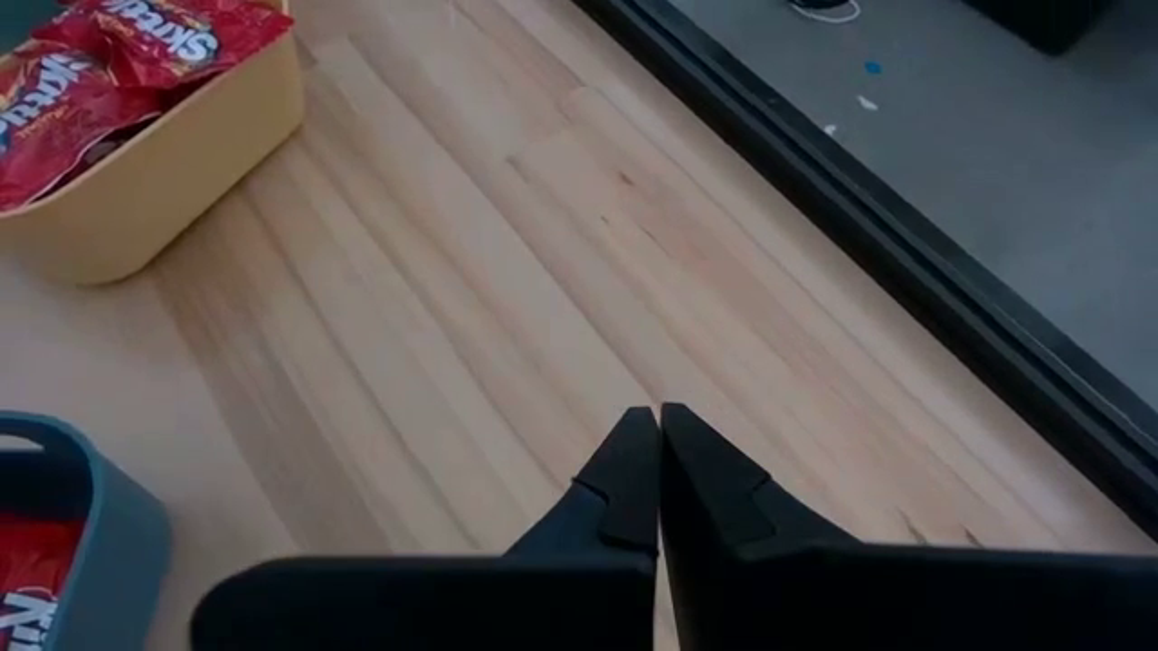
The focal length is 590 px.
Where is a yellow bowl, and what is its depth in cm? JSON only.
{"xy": [91, 234], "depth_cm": 21.8}
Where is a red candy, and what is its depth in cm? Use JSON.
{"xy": [66, 107], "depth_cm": 21.5}
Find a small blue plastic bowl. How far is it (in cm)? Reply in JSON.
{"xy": [62, 481], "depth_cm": 18.7}
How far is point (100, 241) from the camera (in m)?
0.222
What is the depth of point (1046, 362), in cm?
25.9
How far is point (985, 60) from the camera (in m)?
1.790
